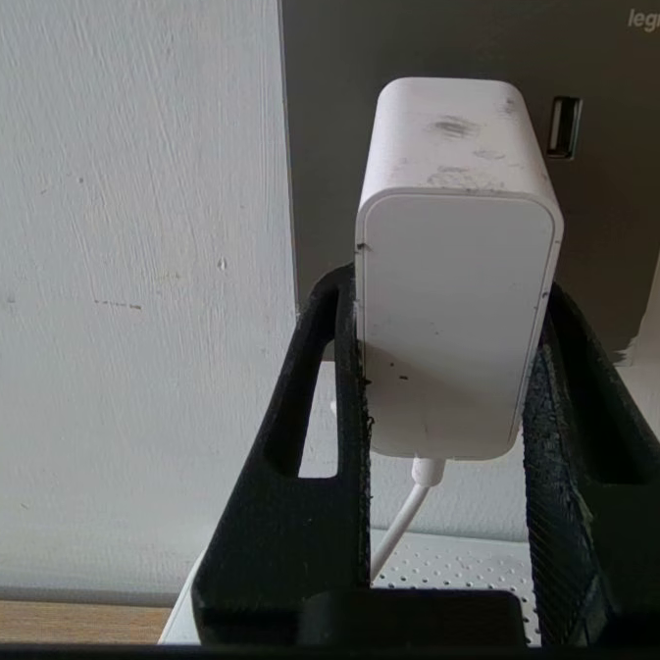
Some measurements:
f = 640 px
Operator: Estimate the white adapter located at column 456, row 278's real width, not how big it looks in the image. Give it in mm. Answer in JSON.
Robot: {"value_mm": 31}
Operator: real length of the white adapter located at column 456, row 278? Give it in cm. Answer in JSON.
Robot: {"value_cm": 7.4}
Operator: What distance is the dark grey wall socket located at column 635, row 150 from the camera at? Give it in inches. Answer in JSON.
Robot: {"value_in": 5.5}
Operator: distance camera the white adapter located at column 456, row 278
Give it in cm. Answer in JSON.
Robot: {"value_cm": 10.0}
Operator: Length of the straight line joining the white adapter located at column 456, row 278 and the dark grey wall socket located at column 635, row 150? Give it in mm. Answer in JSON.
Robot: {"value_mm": 68}
